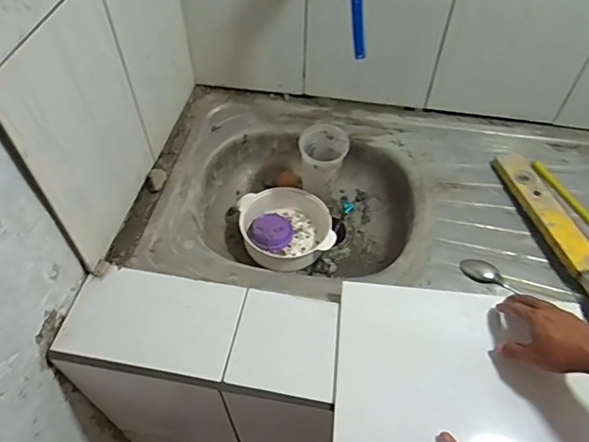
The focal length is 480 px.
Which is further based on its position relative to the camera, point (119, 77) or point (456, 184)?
point (456, 184)

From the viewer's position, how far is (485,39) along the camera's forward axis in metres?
0.920

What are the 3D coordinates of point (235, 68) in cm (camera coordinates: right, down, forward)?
(-12.3, -31.9, 100.7)

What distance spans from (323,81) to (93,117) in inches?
19.51

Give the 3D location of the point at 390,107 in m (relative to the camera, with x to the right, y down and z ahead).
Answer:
(0.200, -0.238, 1.010)

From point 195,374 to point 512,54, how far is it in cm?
81.7

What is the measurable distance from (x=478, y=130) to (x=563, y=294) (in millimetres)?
376

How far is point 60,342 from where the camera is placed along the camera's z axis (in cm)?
67.3

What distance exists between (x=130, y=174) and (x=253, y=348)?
15.06 inches

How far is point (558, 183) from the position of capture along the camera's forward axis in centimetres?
89.3

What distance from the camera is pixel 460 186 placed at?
904 millimetres

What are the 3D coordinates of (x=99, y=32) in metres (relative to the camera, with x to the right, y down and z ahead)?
(-0.269, -0.261, 0.661)

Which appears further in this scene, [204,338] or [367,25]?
[367,25]

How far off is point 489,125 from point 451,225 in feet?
0.907

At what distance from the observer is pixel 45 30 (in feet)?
1.792

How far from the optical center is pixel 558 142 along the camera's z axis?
96.5 centimetres

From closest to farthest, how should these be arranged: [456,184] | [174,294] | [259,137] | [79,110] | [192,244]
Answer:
[79,110]
[174,294]
[192,244]
[456,184]
[259,137]

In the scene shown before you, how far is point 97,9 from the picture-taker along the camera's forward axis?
2.110ft

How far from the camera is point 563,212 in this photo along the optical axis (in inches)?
32.54

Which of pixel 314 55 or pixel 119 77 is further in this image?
pixel 314 55

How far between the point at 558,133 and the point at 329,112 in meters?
0.462

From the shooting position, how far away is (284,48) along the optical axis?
967 mm

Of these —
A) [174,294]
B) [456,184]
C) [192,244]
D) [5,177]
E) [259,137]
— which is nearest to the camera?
[5,177]
